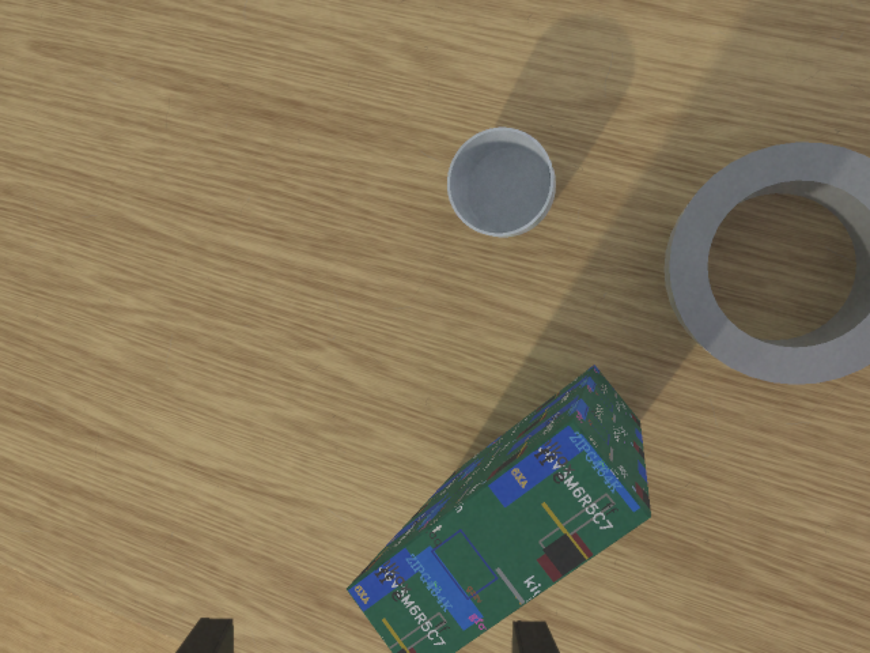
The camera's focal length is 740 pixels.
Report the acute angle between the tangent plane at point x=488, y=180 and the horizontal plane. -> 0°.
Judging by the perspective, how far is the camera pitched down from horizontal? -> 75°.
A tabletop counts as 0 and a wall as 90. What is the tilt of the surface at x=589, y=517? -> 0°.
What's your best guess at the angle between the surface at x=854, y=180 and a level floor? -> 0°.
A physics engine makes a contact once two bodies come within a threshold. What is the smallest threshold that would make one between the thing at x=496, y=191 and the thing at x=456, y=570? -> 8 centimeters.
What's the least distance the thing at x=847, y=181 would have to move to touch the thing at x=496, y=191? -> 6 centimeters.
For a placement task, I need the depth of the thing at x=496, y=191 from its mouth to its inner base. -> 3 centimeters.
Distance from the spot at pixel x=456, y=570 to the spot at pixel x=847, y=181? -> 24 centimeters.
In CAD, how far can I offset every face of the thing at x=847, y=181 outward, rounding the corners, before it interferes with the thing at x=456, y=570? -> 5 centimeters.
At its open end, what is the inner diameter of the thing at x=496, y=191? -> 5 centimeters.
